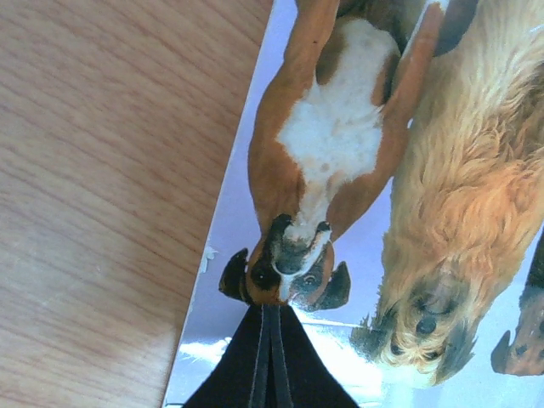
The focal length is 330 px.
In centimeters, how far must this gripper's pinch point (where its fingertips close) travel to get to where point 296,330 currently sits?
2.1

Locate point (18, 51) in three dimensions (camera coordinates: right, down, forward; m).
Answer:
(-0.053, -0.033, 0.070)

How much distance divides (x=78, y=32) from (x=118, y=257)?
0.173 ft

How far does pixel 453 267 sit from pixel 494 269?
15 mm

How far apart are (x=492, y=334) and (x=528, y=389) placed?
0.04 m

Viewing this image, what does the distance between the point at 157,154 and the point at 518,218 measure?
102 millimetres

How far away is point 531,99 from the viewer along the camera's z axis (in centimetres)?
8.7

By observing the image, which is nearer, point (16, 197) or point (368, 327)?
point (16, 197)

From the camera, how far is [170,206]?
85 mm

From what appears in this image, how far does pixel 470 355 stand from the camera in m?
0.11

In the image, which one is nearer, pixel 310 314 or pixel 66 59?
pixel 66 59

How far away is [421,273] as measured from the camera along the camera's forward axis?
3.74 inches

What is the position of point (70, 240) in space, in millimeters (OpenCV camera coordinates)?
(-49, 9, 82)

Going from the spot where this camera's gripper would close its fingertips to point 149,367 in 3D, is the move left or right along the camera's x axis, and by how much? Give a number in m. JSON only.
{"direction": "left", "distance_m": 0.035}

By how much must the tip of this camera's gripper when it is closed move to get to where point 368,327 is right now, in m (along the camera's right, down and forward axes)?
(0.029, 0.002, 0.004)

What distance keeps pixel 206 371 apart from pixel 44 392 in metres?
0.04

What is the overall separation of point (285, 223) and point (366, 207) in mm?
22

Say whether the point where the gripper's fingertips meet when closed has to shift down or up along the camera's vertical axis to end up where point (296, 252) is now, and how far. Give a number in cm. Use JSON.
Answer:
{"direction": "up", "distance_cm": 2.2}

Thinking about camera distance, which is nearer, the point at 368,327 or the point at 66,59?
the point at 66,59

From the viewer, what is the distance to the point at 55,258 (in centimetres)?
8.2

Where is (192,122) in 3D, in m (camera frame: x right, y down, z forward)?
(-0.019, -0.020, 0.081)

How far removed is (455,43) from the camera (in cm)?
7.9

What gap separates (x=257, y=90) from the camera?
0.262 ft

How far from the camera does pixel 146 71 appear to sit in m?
0.08

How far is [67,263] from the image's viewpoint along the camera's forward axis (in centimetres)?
8.3
